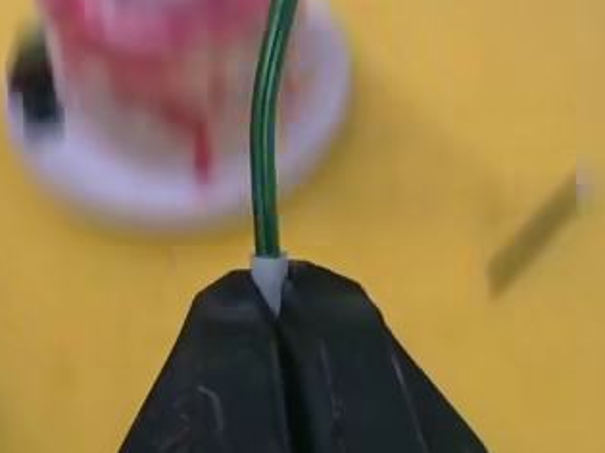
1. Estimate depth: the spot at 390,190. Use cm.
25.1 cm
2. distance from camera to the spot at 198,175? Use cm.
24.2 cm
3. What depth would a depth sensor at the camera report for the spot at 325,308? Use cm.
8.2 cm
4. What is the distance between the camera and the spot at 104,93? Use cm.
22.5 cm
